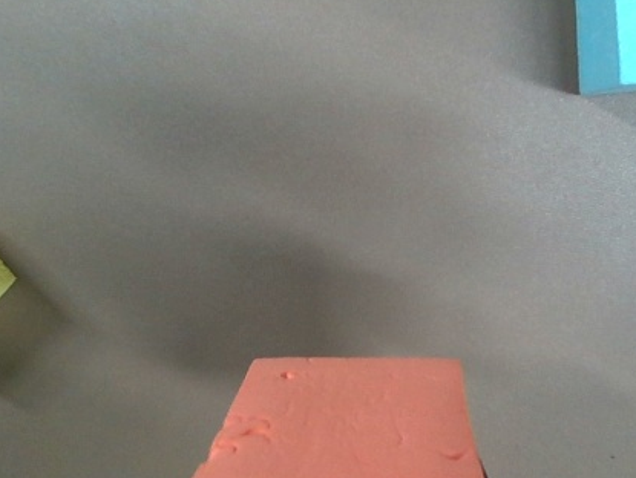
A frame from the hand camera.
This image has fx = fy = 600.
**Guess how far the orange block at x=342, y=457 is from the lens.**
About 12.4 cm

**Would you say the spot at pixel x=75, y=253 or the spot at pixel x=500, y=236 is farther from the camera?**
The spot at pixel x=75, y=253

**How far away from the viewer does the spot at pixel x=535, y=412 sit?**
About 26.2 cm

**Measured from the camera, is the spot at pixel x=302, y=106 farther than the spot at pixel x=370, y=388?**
Yes

